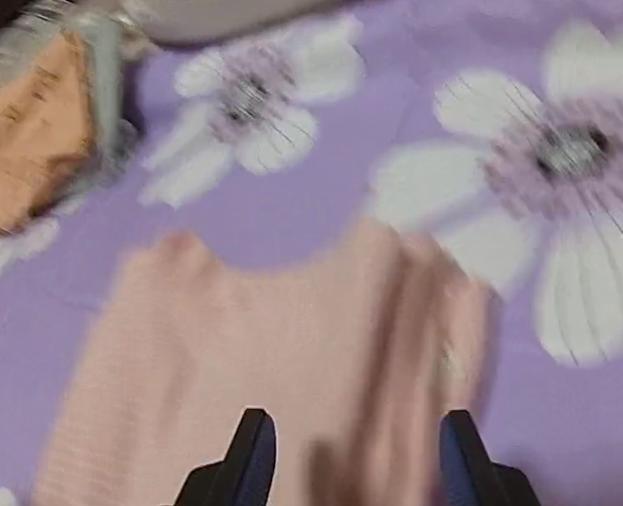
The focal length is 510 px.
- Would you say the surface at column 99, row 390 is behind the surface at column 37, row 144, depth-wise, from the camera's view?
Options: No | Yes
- No
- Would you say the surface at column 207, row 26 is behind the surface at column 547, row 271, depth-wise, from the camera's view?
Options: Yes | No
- Yes
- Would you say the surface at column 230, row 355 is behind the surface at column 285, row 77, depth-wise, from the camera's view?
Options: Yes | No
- No
